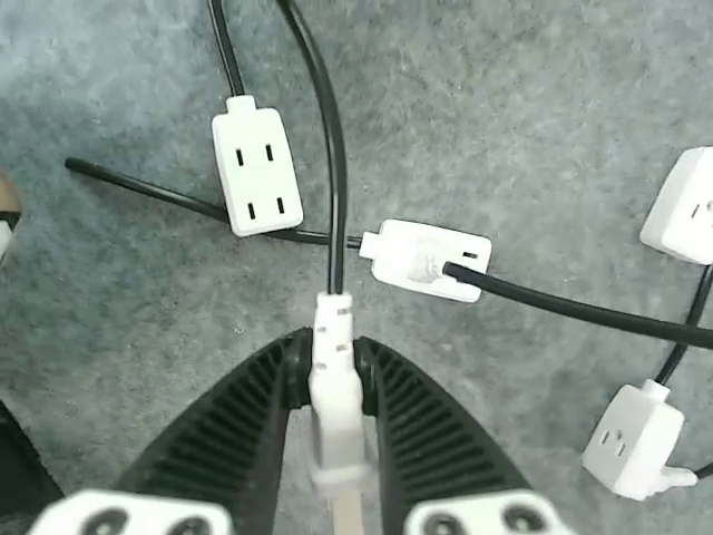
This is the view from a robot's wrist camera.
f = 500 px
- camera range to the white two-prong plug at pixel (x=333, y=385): 116 millimeters.
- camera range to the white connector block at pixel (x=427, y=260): 217 millimeters.
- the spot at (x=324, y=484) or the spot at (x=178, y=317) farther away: The spot at (x=178, y=317).
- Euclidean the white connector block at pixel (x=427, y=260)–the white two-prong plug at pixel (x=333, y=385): 111 millimeters.
